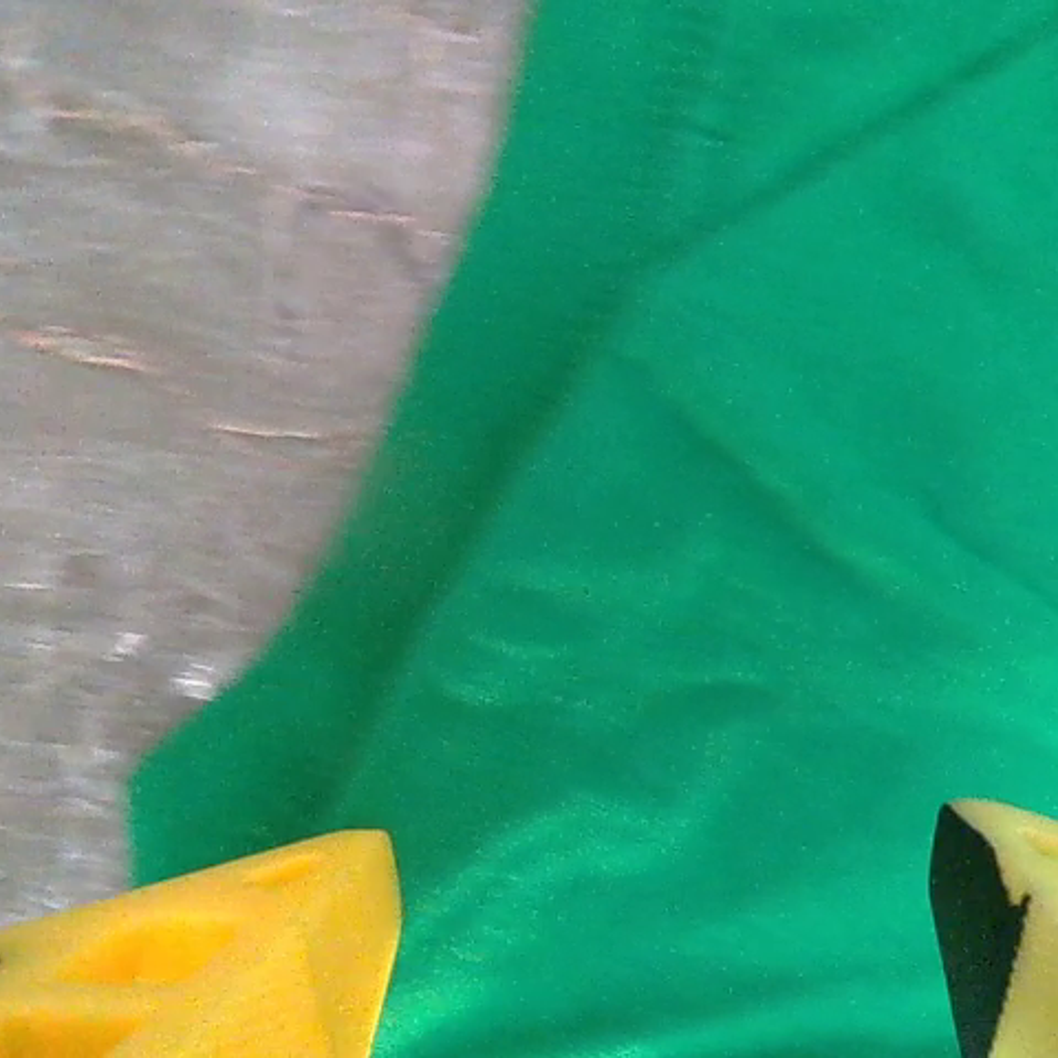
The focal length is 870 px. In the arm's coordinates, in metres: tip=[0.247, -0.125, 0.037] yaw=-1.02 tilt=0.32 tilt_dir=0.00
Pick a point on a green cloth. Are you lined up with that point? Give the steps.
Green cloth: pixel (880, 441)
Spot straight below the gripper: (632, 758)
Gap right in the picture ≈ 0.033 m
Gap up in the picture ≈ 0.042 m
Picture right, in the arm's axes = (cos(yaw), sin(yaw)) = (cos(-1.02), sin(-1.02)) = (0.523, -0.852)
Picture up, in the arm's axes = (-sin(yaw), cos(yaw)) = (0.852, 0.523)
Move = gap right × picture right + gap up × picture up = 0.033 × (0.523, -0.852) + 0.042 × (0.852, 0.523) = (0.053, -0.006) m
New position = tip + move = (0.247, -0.125) + (0.053, -0.006) = (0.300, -0.131) m
Length of the move = √(0.053² + (-0.006)²) = 0.053 m
Lined up (within 0.02 m)? 0.053 ≥ 0.02, so no
